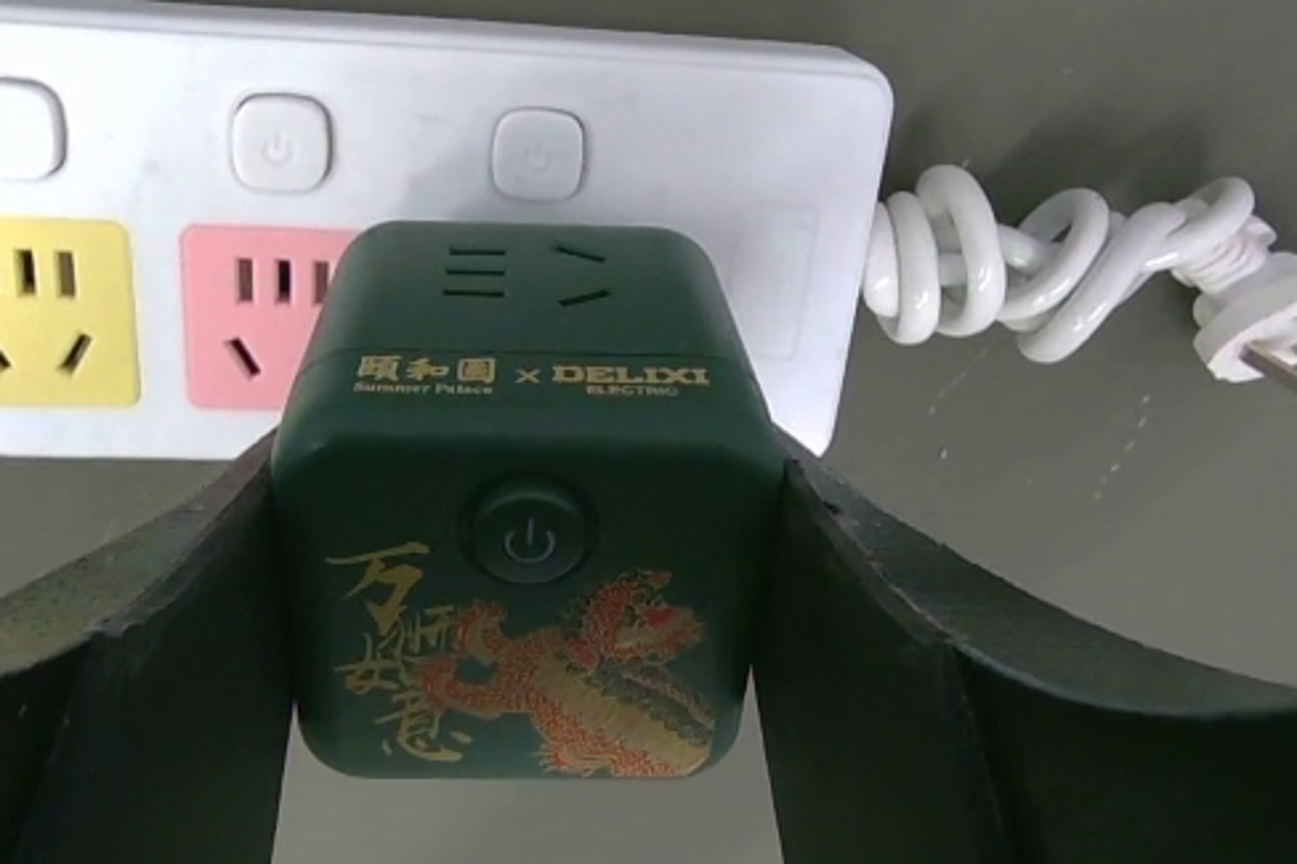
Q1. To help a person at the camera spot the dark green cube plug, should I tell them it's right or left of the pink socket?
1. right 2. left
A1. 1

Q2. In this photo, which edge of the dark green cube plug faces toward the pink socket: left or right?
1. left 2. right
A2. 1

